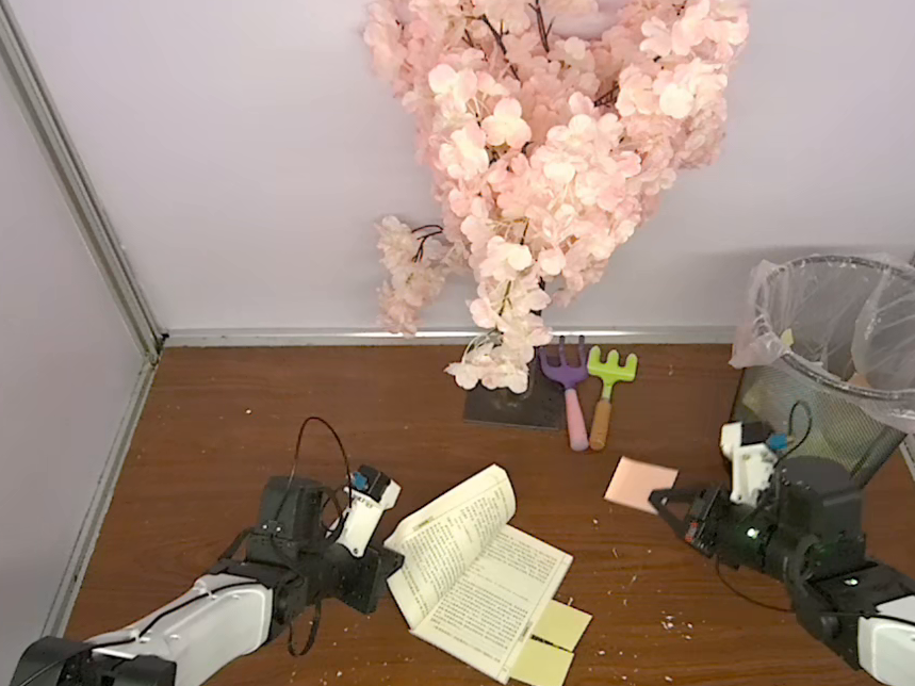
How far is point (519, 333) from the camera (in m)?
0.784
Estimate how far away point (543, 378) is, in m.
1.174
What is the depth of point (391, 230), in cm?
103.1
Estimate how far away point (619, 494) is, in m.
0.880
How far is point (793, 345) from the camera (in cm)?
104.2
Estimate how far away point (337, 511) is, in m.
0.790
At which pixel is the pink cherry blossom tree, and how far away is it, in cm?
(532, 140), 67.4 cm
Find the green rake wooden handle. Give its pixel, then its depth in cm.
(609, 370), 117.8 cm
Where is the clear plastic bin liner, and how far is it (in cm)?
(878, 335), 95.7 cm
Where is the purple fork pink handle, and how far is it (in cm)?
(566, 373), 118.4 cm
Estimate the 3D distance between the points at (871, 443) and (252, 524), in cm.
68.7
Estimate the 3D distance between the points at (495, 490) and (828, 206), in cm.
62.2
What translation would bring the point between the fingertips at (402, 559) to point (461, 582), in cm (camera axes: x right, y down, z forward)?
7.1, 3.5, 3.6
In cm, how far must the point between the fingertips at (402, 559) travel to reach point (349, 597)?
10.3
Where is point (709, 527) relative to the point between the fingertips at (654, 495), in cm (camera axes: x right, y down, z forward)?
3.0, 1.9, -9.9
